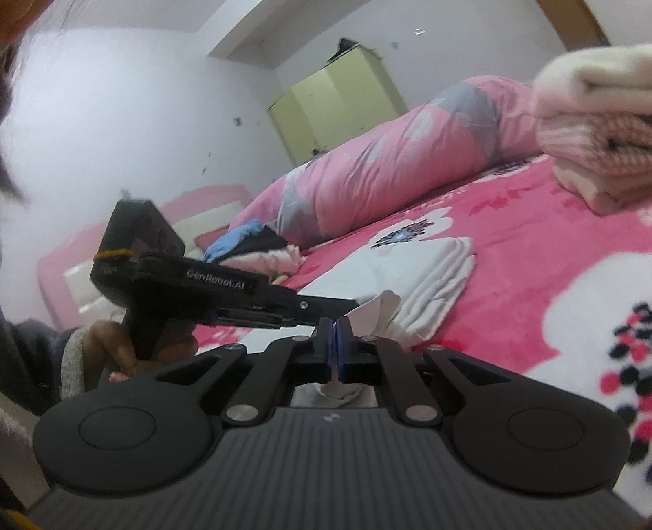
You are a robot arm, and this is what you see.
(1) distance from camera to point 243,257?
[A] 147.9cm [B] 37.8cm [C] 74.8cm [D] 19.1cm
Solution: C
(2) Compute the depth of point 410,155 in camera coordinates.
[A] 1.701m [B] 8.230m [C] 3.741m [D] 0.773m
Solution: D
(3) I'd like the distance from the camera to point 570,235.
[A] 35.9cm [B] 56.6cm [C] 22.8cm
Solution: C
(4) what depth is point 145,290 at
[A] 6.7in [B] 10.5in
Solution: A
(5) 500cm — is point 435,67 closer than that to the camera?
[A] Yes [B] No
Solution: A
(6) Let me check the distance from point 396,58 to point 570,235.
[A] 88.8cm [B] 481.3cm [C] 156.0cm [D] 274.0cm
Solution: D
